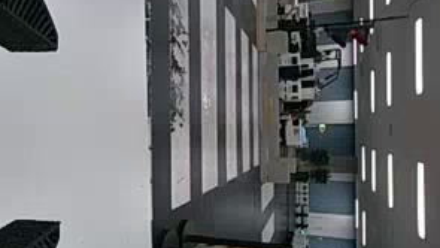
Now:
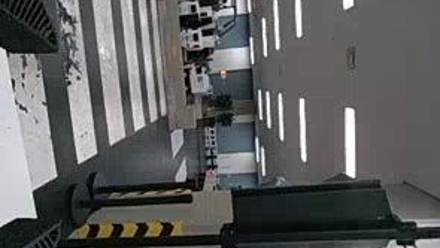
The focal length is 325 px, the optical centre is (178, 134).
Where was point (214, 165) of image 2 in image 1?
[303, 224]
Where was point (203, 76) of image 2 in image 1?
[300, 129]
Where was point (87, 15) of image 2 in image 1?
[194, 67]
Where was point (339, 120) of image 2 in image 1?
out of view
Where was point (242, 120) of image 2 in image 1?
[339, 178]
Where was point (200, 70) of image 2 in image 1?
[297, 123]
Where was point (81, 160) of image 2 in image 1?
[174, 206]
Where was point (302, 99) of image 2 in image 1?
[420, 163]
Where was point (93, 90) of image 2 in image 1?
[192, 137]
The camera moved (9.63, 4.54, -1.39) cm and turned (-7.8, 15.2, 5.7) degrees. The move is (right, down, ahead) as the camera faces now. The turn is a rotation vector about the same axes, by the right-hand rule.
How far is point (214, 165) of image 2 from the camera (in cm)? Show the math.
In image 1: (303, 224)
Lens distortion: small
Corrected for the turn = (303, 224) rotated by (7.8, -15.2, -5.7) degrees = (215, 166)
Disparity in x = 215 - 214 = 1 px, too small to triangulate
Estimated depth ≈ 1452.0 cm
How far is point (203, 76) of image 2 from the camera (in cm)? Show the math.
In image 1: (300, 129)
Lens distortion: small
Corrected for the turn = (300, 129) rotated by (7.8, -15.2, -5.7) degrees = (206, 78)
Disparity in x = 206 - 203 = 3 px, too small to triangulate
Estimated depth ≈ 929.6 cm
